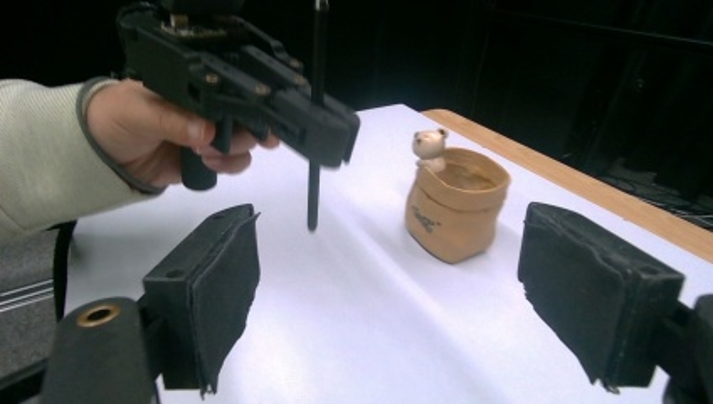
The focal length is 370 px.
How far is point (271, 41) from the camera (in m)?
0.22
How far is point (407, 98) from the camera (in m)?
1.45
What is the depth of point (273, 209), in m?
0.38
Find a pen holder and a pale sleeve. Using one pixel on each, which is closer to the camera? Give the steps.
Pen holder: at (456, 196), depth ≈ 28.3 cm
Pale sleeve: at (61, 184), depth ≈ 23.5 cm
Compare the depths: 23.5 < 28.3
Answer: pale sleeve
